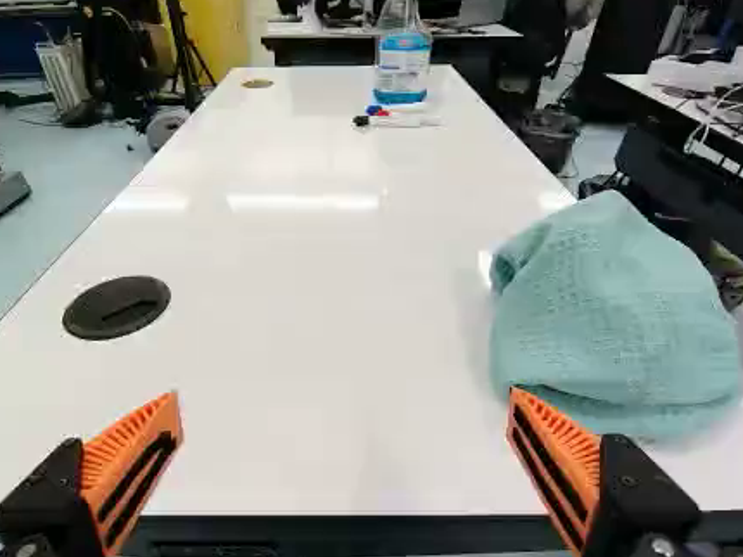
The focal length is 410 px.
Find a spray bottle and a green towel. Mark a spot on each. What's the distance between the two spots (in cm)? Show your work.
Spray bottle: pixel (403, 33), depth ≈ 77.7 cm
Green towel: pixel (614, 315), depth ≈ 26.9 cm
Difference across the image ≈ 53.3 cm
Depth difference = 77.7 - 26.9 = 50.8 cm
Straight-line distance = √(difference across the image² + depth difference²) = √(53.3² + 50.8²) = 73.6 cm
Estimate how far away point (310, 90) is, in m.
0.938
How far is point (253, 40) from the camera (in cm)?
467.2
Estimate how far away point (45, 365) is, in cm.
31.7
